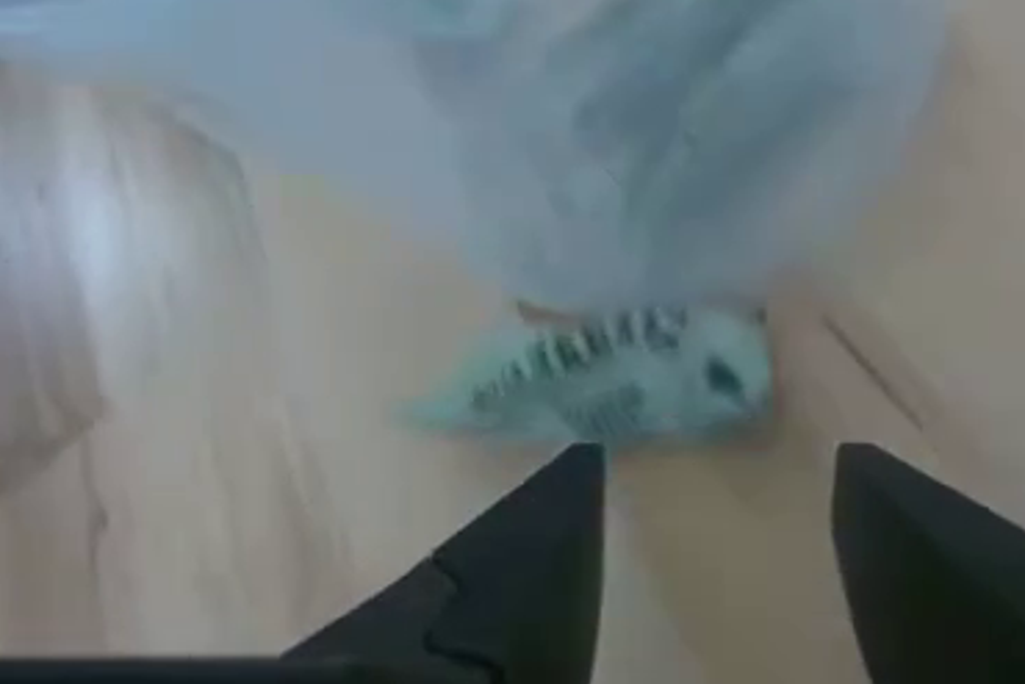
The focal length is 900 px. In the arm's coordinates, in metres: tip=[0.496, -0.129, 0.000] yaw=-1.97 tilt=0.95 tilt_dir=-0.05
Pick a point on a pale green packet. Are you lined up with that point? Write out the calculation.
Pale green packet: pixel (655, 372)
Going straight down, the gripper lands at: (753, 502)
Error right in the image ≈ -0.010 m
Error up in the image ≈ 0.016 m
Image right, in the arm's axes = (cos(yaw), sin(yaw)) = (cos(-1.97), sin(-1.97)) = (-0.389, -0.921)
Image up, in the arm's axes = (-sin(yaw), cos(yaw)) = (0.921, -0.389)
Move = error right × image right + error up × image up = -0.010 × (-0.389, -0.921) + 0.016 × (0.921, -0.389) = (0.019, 0.003) m
Target = tip + move = (0.496, -0.129) + (0.019, 0.003) = (0.515, -0.126) m
Length of the move = √(0.019² + 0.003²) = 0.019 m
Lined up (within 0.02 m)? 0.019 < 0.02, so yes
